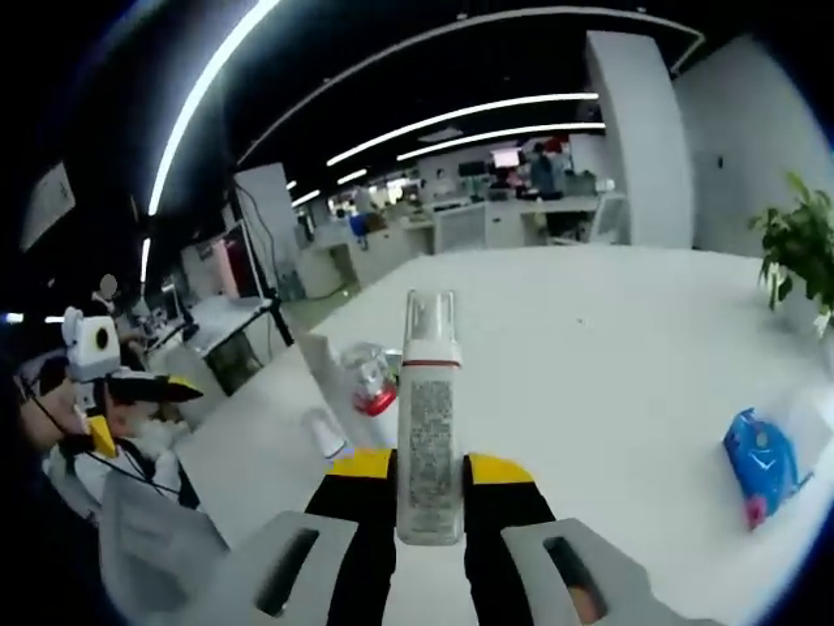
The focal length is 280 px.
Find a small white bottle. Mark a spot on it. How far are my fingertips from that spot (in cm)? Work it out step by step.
Where the fingertips would meet: pixel (456, 437), depth ≈ 12.8 cm
Small white bottle: pixel (430, 457), depth ≈ 9.8 cm
Forward = object depth - fingertip depth = 9.8 - 12.8 = -3.0 cm
Right of the fingertips ≈ -1.2 cm
Down from the fingertips ≈ -0.4 cm
Total distance = √(forward² + right² + down²) = √((-3.0)² + (-1.2)² + (-0.4)²) = 3.3 cm
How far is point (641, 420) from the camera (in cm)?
25.1
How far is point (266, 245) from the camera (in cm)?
374.0
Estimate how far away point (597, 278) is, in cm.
63.1
